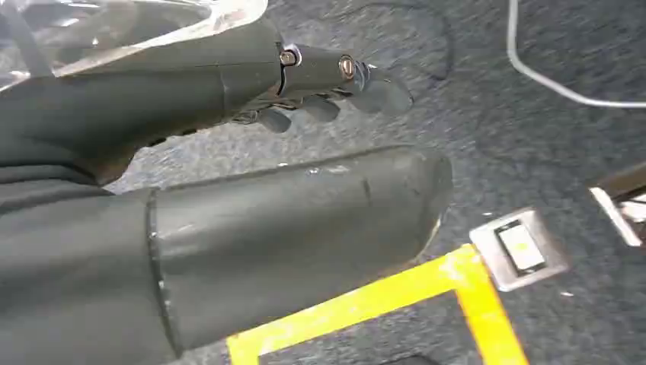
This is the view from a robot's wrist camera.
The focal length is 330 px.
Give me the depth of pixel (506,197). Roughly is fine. 590 millimeters.
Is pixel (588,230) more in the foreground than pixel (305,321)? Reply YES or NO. YES.
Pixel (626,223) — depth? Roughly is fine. 525 millimeters.
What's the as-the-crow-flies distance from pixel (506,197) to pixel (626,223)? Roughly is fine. 178 millimeters.
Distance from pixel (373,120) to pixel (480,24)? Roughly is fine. 300 millimeters.
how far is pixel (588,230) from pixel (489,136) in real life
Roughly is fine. 227 millimeters.
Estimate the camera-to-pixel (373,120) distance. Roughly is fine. 704 millimeters.
